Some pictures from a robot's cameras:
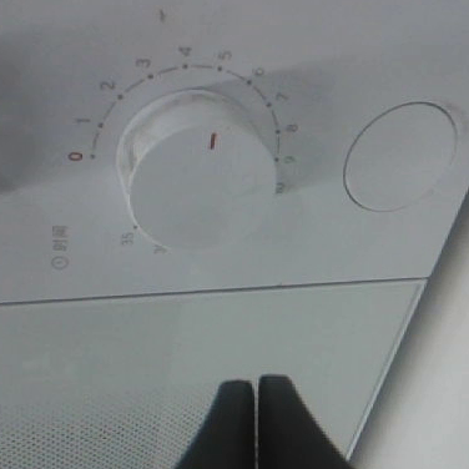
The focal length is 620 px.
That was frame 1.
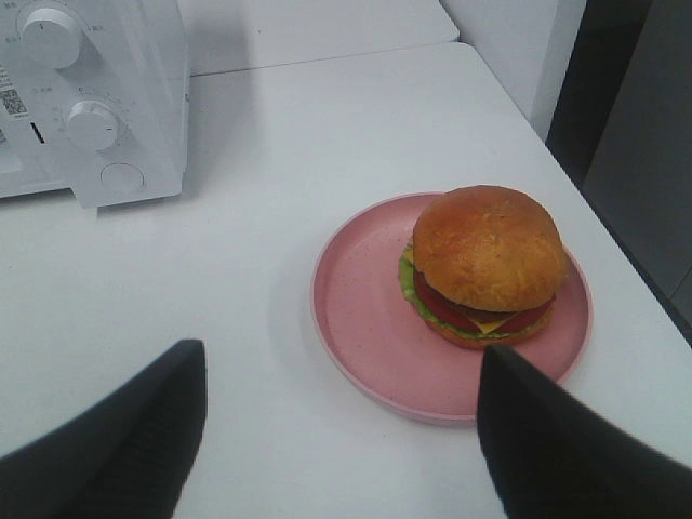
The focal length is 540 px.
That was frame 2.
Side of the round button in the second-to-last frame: right.
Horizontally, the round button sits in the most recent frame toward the left.
